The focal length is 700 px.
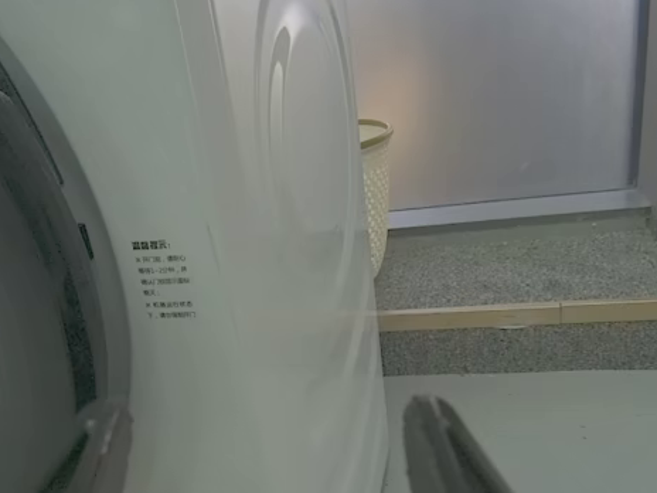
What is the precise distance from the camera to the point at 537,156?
1.32 meters

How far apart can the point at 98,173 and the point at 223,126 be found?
7.2 cm

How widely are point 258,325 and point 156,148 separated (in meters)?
0.12

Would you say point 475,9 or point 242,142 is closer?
point 242,142

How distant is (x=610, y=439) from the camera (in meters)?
0.93

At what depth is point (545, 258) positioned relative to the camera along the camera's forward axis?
1.20m

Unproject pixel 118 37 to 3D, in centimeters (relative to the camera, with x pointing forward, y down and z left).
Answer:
(34.6, -10.2, 10.5)

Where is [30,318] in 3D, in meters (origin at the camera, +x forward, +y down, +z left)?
(0.369, 0.039, 0.165)

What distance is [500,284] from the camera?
3.749 feet

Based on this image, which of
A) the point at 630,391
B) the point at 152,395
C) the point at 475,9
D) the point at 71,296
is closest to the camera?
the point at 71,296

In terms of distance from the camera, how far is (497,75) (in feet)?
4.19

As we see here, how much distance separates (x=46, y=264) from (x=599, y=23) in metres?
1.12

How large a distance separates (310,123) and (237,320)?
8.16 inches

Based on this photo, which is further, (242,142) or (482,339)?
(482,339)

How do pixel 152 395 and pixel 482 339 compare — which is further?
pixel 482 339

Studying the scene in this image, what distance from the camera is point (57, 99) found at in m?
0.36

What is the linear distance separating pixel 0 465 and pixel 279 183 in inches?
10.25

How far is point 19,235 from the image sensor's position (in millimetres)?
349

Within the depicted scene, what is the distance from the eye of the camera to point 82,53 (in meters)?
0.35

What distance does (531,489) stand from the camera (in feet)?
2.82

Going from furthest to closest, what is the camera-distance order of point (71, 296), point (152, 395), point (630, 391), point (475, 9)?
point (475, 9)
point (630, 391)
point (152, 395)
point (71, 296)

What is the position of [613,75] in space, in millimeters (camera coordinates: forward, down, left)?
(1257, -284, -475)

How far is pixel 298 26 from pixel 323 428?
1.019 ft
